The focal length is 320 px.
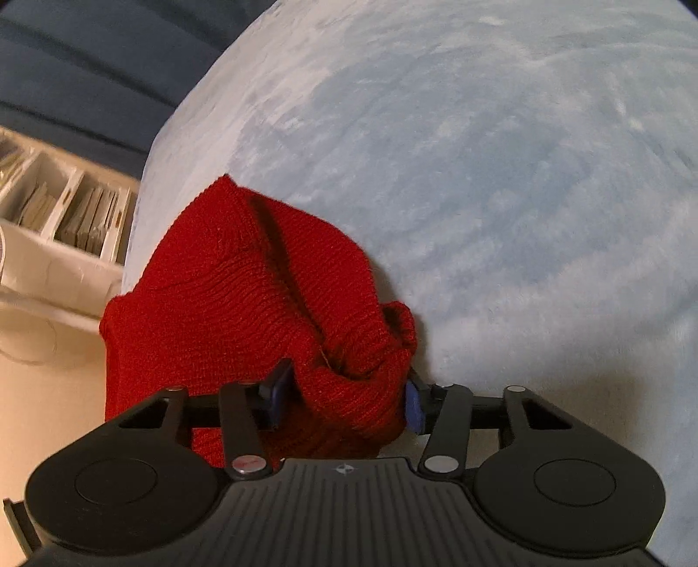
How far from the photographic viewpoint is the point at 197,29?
2.476ft

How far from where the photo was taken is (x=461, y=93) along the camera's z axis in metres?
0.195

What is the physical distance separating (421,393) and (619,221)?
4.96 inches

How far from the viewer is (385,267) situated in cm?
19.8

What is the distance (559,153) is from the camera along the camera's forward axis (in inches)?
5.57

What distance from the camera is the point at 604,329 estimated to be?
110 millimetres

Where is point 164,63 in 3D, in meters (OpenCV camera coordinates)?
(-0.634, -0.794, 0.794)

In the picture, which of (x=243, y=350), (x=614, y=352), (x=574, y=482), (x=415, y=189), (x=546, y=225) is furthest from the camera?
(x=415, y=189)

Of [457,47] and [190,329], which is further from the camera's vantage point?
[457,47]

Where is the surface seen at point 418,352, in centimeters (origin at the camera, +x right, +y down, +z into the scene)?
(3.7, 3.1, 16.8)

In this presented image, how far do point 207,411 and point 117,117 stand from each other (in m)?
1.295

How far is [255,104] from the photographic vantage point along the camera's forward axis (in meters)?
0.432

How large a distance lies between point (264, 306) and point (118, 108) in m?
1.218

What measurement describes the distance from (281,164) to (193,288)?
18.1 centimetres

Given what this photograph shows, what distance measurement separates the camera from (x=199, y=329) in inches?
6.99

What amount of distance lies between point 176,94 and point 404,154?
3.730ft

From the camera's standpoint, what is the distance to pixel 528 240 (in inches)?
5.71

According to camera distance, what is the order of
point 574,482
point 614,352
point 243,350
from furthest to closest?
point 243,350 → point 614,352 → point 574,482

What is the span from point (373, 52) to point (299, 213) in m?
0.223

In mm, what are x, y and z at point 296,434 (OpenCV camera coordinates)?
(-21, 59, 127)

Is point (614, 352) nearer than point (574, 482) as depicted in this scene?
No

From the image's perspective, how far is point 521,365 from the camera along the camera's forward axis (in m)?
0.130
